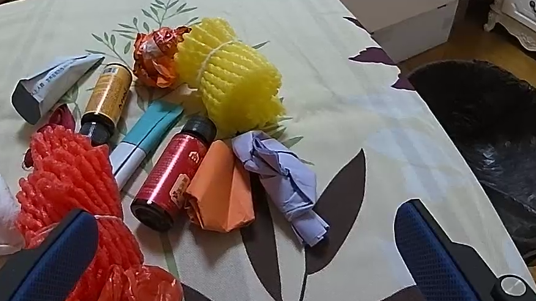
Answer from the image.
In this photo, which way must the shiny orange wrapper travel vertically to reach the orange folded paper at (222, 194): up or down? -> down
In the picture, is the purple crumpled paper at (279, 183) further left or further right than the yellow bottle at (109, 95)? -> right
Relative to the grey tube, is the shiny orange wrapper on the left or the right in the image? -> right
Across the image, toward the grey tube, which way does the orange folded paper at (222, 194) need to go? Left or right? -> left
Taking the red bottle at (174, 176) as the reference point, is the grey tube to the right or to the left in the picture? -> left
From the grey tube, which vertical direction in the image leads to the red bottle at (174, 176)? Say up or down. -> down
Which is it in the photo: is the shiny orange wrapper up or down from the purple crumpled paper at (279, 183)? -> up
